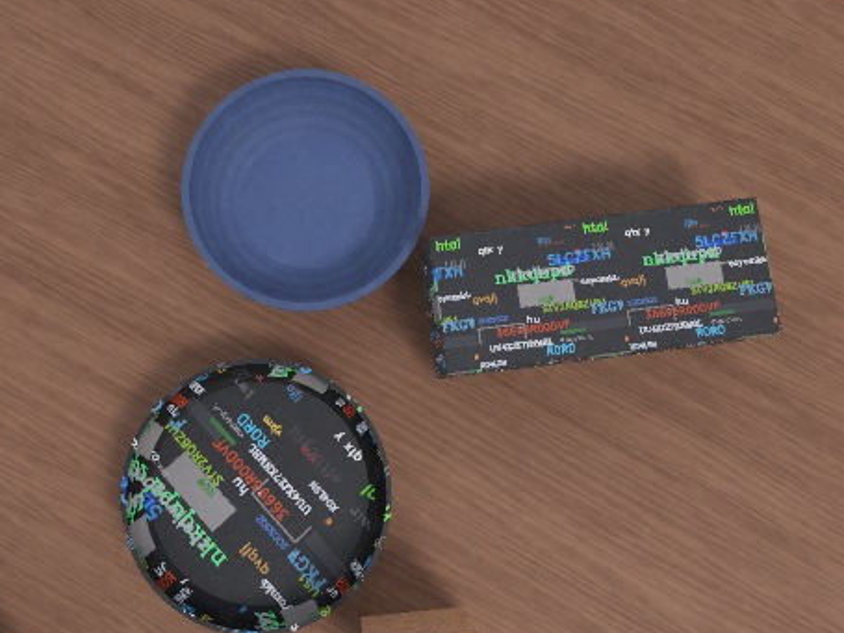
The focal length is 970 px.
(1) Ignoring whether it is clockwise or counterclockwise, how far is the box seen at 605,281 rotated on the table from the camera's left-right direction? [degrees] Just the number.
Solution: 8
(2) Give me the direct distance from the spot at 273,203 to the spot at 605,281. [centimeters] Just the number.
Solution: 19
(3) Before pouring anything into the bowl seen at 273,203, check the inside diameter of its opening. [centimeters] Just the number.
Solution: 12
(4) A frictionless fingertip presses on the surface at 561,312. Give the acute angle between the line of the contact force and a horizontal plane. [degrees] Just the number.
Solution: 90
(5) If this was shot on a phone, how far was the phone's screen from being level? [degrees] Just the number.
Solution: 8
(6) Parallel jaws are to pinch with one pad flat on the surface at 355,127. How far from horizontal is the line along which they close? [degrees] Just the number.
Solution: 53
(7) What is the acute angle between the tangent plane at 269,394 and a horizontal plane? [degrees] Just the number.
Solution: 0
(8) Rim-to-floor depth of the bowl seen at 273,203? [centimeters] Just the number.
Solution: 3
